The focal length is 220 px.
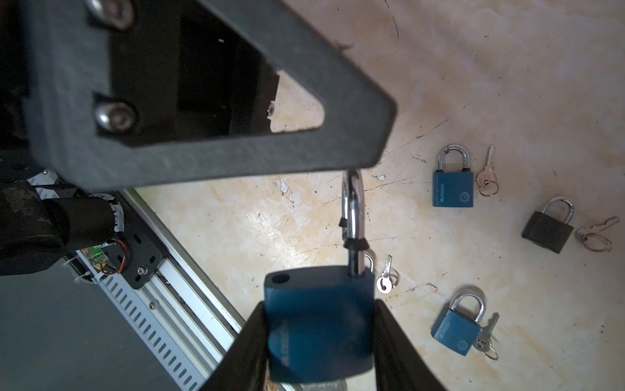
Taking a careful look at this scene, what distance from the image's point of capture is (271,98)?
11.0 cm

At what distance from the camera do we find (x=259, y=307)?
0.090m

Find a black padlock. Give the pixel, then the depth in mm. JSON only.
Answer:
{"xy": [547, 232], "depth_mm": 215}

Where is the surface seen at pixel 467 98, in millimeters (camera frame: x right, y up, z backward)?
(161, 93, -234)

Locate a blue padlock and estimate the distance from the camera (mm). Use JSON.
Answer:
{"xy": [453, 189], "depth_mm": 226}

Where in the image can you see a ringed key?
(596, 235)

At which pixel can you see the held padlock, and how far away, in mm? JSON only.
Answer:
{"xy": [318, 325], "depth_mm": 83}

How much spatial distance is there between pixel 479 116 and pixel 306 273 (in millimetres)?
250

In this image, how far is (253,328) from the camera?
8.0 cm

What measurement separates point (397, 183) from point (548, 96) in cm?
16.6

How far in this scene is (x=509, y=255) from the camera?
0.231 metres

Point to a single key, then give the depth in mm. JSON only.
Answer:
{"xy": [487, 170], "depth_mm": 230}

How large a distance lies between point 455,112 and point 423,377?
0.818ft

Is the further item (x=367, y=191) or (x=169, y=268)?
(x=169, y=268)

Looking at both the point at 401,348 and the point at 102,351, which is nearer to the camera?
the point at 401,348

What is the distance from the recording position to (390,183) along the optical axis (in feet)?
0.820

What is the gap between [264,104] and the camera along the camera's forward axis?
0.106 metres

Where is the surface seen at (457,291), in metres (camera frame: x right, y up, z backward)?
(0.155, -0.103, -0.241)

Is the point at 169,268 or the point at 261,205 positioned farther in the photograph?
the point at 169,268

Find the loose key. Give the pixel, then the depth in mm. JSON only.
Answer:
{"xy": [384, 281], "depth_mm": 252}

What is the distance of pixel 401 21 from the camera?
243mm

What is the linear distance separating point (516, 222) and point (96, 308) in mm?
562

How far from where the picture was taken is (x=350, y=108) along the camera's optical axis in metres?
0.049
